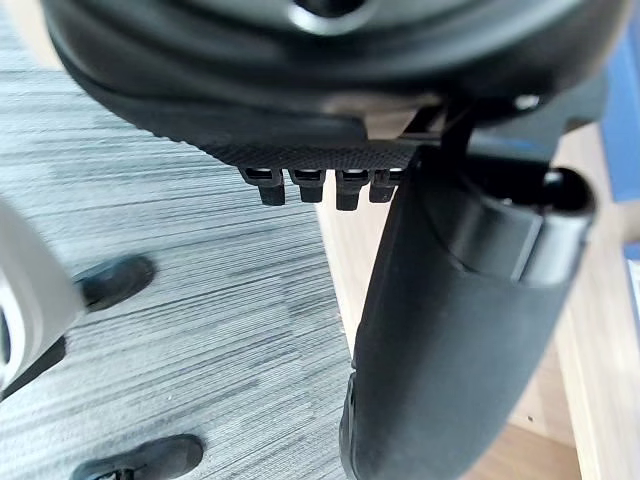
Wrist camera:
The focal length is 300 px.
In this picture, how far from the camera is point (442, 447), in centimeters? 6.2cm
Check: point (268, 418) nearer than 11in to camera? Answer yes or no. no
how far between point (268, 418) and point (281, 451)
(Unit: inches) 3.1in
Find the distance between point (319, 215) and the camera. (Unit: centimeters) 68.2cm
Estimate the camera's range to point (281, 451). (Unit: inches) 24.5in
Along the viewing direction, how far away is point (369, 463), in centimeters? 7.1cm
